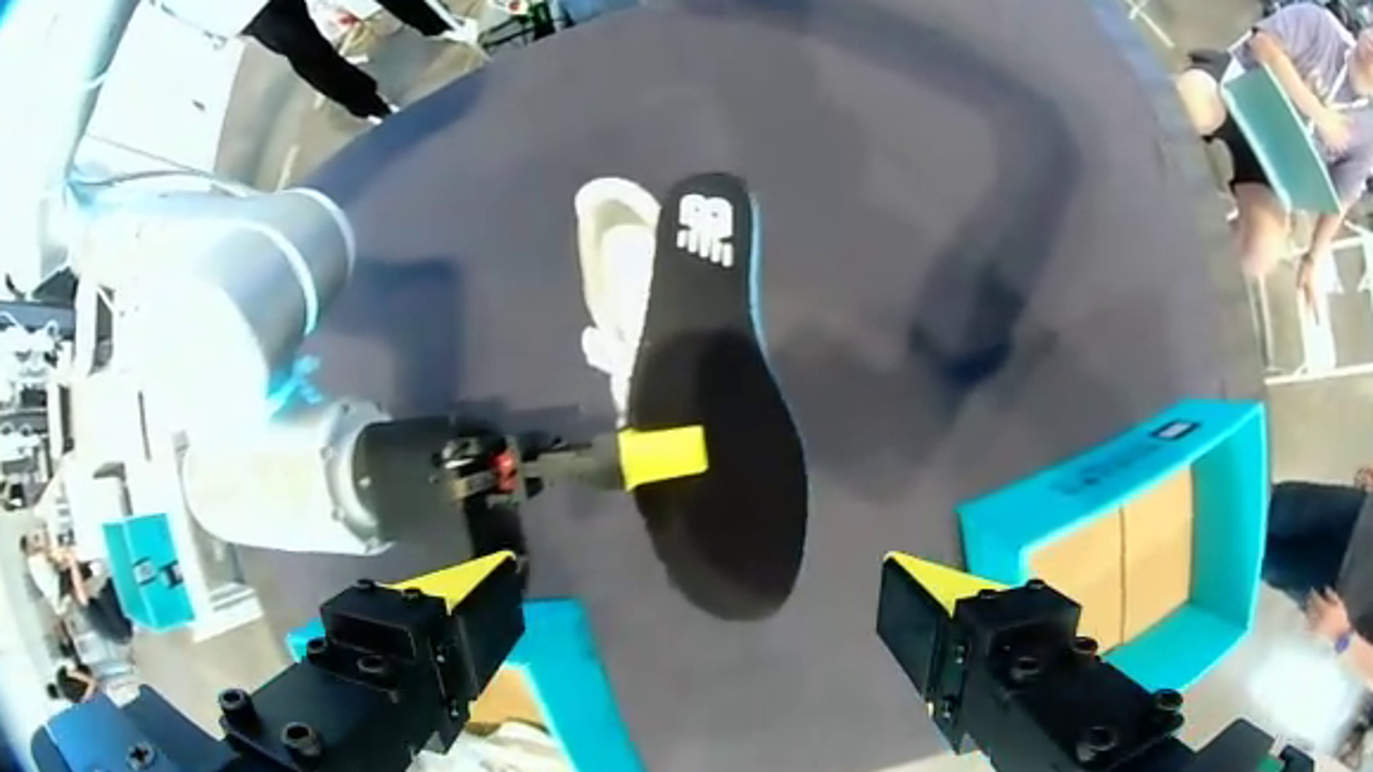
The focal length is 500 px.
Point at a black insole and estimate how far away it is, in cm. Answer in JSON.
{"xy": [730, 526], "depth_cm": 23.6}
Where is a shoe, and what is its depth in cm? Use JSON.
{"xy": [618, 212], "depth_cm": 39.6}
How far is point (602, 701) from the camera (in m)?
0.452
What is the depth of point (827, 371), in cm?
46.3
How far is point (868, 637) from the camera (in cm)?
45.1
